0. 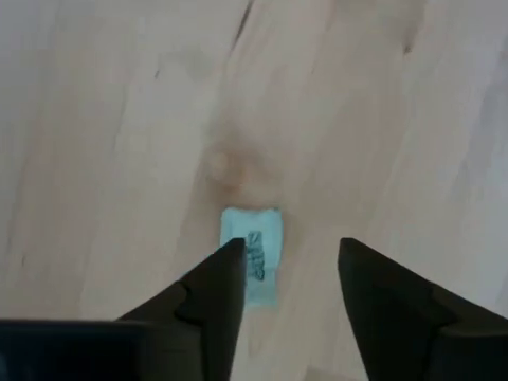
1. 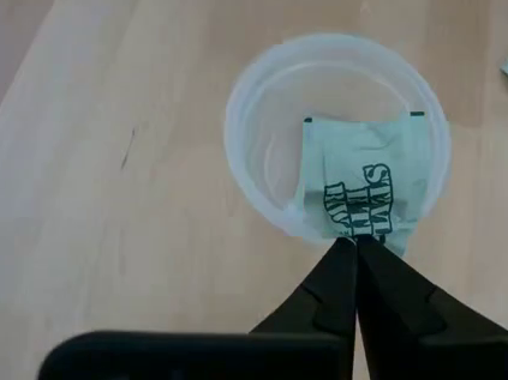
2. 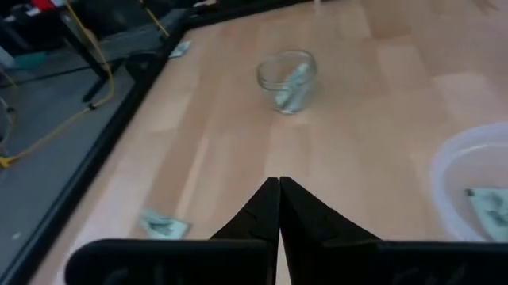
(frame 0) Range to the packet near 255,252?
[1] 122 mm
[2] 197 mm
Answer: [2]
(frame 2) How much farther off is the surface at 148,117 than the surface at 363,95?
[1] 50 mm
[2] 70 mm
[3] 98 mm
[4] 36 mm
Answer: [3]
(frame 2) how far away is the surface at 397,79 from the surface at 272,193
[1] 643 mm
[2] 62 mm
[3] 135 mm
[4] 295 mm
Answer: [4]
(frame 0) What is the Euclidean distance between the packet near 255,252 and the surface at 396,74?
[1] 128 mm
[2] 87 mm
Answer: [1]
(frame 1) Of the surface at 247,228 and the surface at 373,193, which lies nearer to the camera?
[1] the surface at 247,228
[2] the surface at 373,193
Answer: [2]
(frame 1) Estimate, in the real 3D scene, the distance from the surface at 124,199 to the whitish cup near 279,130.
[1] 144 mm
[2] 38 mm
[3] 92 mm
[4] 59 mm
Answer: [3]
